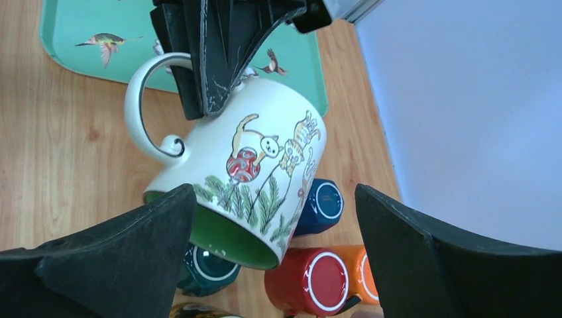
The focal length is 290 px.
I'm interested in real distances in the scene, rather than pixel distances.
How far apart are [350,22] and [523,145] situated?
50.2 centimetres

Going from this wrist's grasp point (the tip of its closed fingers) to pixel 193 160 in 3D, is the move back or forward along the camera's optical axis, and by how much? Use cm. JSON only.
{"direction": "forward", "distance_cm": 2.0}

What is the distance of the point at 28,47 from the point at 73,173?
15.5 cm

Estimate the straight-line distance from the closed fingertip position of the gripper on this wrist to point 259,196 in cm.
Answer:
1.5

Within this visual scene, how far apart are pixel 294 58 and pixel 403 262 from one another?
0.536 m

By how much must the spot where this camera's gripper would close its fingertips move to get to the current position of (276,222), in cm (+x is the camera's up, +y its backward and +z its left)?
(-2.0, -1.7, -0.5)

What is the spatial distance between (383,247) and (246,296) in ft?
1.055

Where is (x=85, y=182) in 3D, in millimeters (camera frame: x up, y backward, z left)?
(-28, -316, 216)

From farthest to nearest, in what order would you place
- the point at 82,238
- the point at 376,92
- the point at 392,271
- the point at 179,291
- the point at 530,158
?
1. the point at 376,92
2. the point at 530,158
3. the point at 179,291
4. the point at 392,271
5. the point at 82,238

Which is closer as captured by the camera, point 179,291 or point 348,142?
point 179,291

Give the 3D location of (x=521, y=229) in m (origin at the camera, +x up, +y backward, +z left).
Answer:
(-0.127, -0.494, -0.426)

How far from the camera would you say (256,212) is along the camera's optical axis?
0.159 meters

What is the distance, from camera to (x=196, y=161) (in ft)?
0.552

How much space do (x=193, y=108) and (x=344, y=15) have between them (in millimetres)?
706

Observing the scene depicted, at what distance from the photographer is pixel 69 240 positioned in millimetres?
79

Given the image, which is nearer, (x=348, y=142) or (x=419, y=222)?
(x=419, y=222)

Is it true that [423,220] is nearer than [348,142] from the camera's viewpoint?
Yes

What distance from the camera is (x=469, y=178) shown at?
1.839ft

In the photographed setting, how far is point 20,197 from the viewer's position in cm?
28.1

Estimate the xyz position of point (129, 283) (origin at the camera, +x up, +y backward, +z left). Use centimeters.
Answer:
(-3.7, -8.3, 4.4)

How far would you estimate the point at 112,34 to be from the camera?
14.88 inches

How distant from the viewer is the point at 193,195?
143 mm

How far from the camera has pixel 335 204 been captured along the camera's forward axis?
37.0 cm

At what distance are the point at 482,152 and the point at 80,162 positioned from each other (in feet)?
2.155

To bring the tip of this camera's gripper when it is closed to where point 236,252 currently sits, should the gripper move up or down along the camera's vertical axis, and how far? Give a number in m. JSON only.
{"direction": "down", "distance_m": 0.050}

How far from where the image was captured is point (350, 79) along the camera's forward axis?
2.217ft

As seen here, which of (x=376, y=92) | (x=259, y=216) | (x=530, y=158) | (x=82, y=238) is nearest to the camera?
(x=82, y=238)
